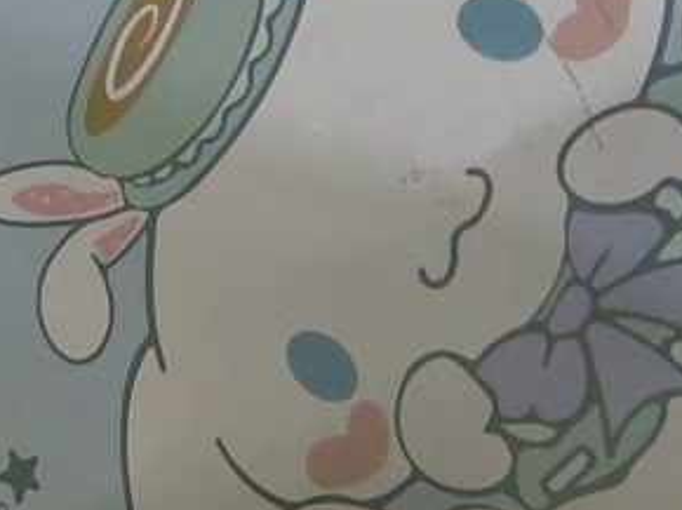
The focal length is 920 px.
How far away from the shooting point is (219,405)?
8.8 cm

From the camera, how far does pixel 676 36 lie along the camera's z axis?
0.227 ft

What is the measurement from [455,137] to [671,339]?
0.024m

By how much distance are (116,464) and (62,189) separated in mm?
29

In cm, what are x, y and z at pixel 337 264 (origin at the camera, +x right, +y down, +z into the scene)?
(0.0, 0.1, 8.3)

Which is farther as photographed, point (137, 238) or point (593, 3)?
point (137, 238)

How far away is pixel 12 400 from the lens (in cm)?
10.1

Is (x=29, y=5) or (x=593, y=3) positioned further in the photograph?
(x=29, y=5)

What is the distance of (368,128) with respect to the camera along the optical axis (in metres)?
0.081

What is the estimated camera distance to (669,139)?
0.070 metres

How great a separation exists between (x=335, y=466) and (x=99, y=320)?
30 millimetres

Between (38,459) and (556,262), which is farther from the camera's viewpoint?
(38,459)

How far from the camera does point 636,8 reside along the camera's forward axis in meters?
0.071

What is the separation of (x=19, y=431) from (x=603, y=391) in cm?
6.3

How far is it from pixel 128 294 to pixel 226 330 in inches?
0.48

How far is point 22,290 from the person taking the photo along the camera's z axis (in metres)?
0.100

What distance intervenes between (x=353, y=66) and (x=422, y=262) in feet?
0.060

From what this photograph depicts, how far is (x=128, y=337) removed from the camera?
9.4cm

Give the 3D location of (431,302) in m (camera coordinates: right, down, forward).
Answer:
(0.008, 0.004, 0.079)

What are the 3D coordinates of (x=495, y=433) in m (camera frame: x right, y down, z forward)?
(0.013, 0.015, 0.076)

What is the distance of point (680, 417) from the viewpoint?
69 millimetres
